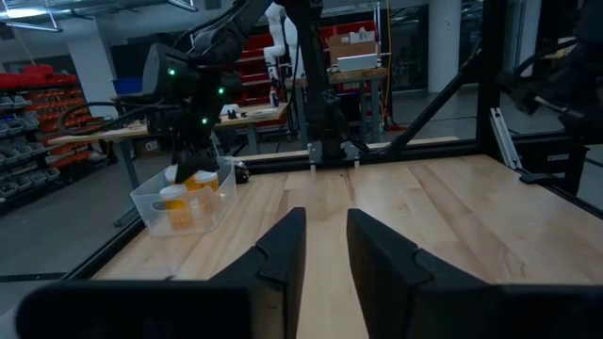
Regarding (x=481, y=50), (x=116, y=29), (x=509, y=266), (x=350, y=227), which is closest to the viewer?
(x=350, y=227)

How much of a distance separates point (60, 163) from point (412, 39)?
5.472 metres

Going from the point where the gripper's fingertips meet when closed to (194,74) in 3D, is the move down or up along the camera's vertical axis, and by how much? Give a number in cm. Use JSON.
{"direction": "up", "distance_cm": 16.9}

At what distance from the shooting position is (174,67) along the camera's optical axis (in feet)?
1.454

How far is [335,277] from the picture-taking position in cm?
37.3

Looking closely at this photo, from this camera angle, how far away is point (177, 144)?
19.89 inches

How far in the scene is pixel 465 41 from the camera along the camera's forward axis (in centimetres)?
467.6

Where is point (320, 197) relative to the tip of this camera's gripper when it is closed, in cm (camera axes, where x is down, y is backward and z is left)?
(3.0, -48.9, -2.3)

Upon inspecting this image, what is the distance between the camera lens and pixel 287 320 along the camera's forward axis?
69 millimetres

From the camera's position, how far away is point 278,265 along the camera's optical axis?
0.216ft

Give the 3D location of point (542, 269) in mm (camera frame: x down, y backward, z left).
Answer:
(111, -345, -272)

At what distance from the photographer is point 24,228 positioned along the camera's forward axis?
9.561ft

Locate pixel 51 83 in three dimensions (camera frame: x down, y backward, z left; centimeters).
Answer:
(-125.9, -425.7, 356.5)

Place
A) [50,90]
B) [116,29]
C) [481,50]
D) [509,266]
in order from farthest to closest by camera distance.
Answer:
[116,29] > [50,90] > [481,50] > [509,266]

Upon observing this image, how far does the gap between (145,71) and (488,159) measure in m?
0.704

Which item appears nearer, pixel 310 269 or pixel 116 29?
pixel 310 269

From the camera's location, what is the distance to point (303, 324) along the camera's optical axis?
309 millimetres

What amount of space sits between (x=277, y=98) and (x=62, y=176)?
3501 mm

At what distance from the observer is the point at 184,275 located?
40.7 cm

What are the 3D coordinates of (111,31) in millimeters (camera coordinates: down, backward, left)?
(-2276, -4870, 3104)

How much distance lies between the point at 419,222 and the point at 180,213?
388mm

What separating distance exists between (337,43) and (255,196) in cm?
207.9

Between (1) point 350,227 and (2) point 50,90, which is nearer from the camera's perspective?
(1) point 350,227

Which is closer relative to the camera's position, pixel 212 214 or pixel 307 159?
pixel 212 214

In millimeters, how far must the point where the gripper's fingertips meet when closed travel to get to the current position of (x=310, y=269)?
303

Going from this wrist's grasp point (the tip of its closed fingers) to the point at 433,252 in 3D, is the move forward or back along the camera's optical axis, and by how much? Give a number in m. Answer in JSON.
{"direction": "forward", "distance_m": 0.289}

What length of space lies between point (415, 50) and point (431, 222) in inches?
198.50
